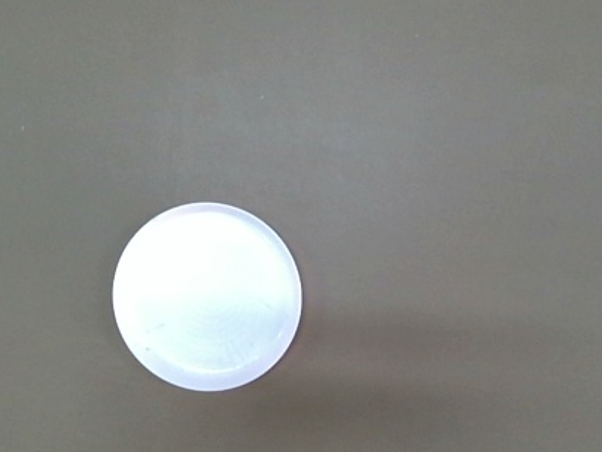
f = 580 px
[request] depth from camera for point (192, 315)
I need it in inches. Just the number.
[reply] 22.3
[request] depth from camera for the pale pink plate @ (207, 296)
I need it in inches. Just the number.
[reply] 22.3
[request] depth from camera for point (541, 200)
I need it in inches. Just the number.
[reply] 22.1
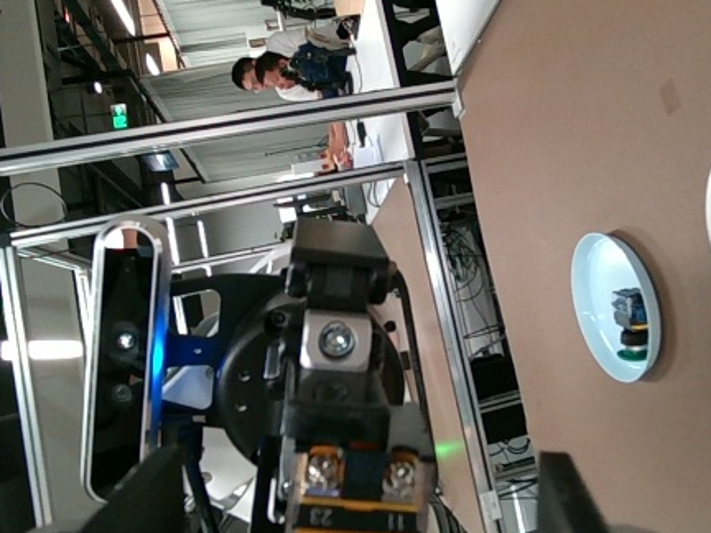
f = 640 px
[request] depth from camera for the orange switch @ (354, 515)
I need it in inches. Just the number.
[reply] 7.4
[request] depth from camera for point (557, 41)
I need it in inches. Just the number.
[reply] 31.6
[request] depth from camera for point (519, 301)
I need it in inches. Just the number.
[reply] 45.6
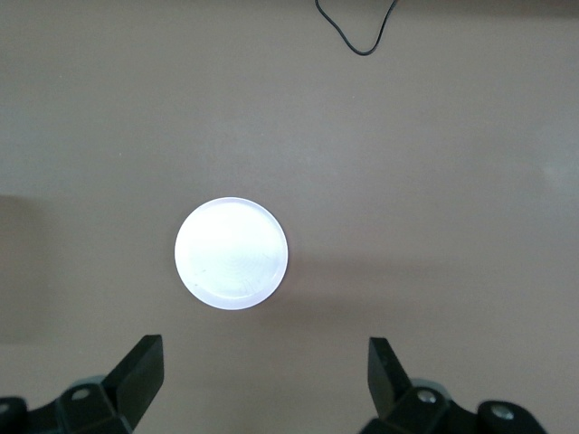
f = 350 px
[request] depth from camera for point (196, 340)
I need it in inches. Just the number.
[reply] 23.4
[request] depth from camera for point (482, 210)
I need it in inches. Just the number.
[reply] 22.4
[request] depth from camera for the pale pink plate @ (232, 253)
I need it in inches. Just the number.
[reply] 22.8
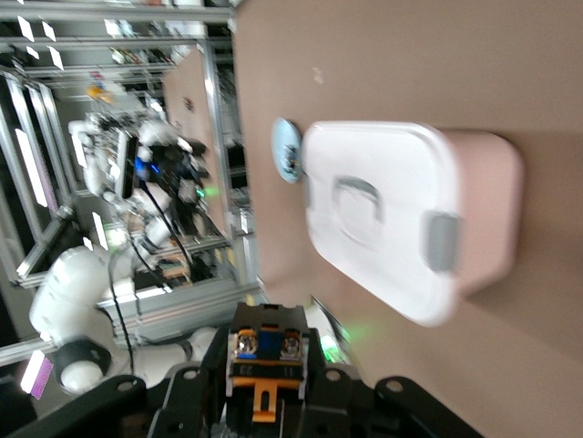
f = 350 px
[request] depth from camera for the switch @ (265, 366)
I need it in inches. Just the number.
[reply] 4.5
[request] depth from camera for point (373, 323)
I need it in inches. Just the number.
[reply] 32.0
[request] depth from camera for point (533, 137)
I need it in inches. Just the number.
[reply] 15.9
